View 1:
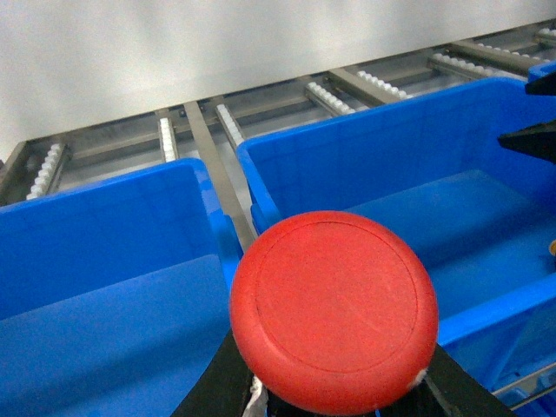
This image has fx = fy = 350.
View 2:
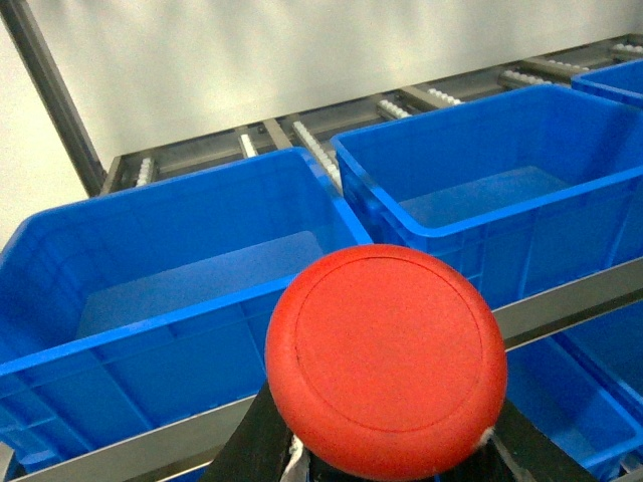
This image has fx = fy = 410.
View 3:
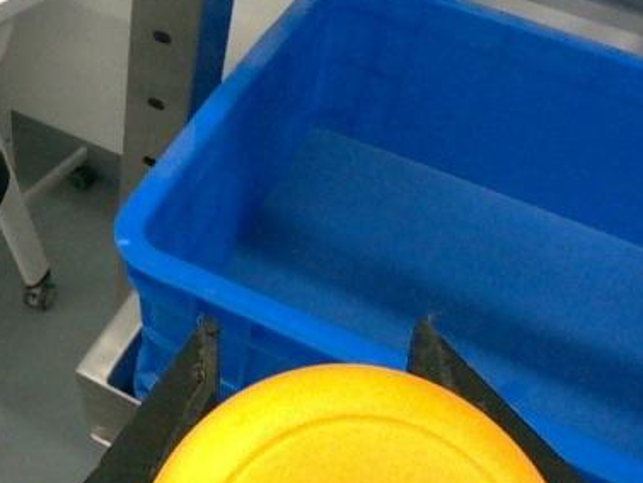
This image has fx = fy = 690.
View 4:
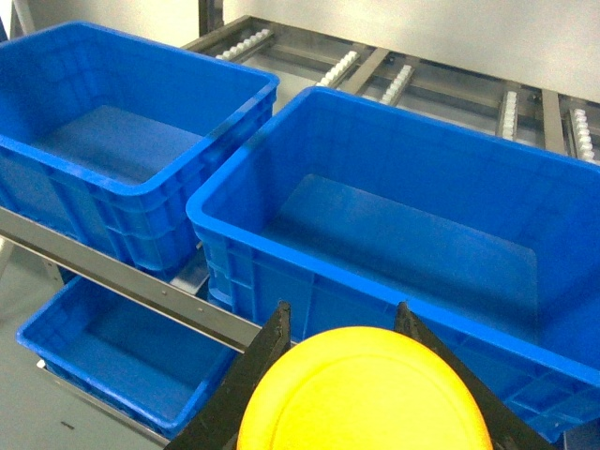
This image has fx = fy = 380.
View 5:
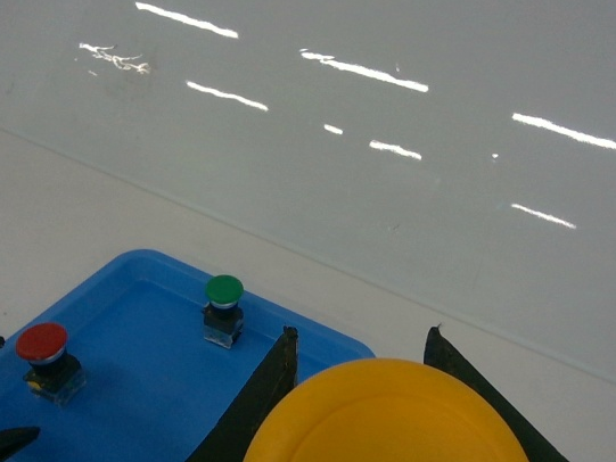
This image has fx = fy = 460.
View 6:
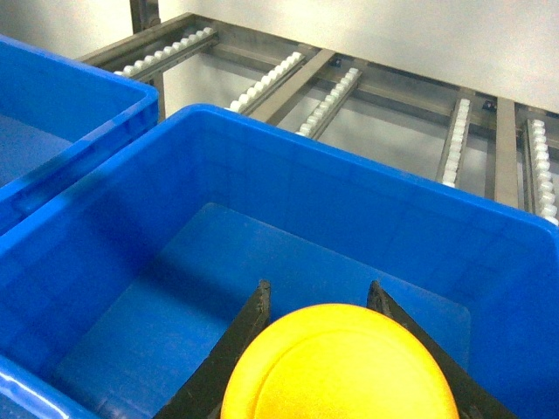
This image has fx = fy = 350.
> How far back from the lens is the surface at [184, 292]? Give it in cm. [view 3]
Roughly 29.1 cm
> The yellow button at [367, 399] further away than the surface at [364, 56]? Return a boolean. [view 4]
False
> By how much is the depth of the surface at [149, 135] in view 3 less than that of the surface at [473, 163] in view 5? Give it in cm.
10.2 cm
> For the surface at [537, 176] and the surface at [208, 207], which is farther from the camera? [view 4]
The surface at [537, 176]
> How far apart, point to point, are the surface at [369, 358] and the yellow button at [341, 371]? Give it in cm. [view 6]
Roughly 0.7 cm
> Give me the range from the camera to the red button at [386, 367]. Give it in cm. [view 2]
Roughly 6.1 cm
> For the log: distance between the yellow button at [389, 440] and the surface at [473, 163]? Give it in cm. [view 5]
Roughly 54.2 cm
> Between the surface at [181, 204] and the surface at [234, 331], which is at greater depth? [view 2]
The surface at [181, 204]
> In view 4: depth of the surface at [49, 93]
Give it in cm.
Roughly 65.4 cm
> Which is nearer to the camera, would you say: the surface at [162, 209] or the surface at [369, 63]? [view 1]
The surface at [162, 209]
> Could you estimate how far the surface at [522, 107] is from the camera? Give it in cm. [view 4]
Roughly 99.3 cm
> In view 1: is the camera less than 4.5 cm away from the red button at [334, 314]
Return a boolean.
False
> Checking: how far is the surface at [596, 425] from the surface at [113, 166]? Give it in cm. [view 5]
Roughly 73.6 cm
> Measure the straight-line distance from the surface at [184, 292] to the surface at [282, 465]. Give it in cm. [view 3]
Roughly 23.3 cm
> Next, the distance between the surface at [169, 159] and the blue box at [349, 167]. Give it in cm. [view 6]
Roughly 20.4 cm
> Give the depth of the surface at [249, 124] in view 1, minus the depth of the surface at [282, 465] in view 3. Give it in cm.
99.3 cm
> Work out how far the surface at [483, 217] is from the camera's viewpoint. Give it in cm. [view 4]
Roughly 57.9 cm
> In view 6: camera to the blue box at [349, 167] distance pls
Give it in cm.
Roughly 37.4 cm
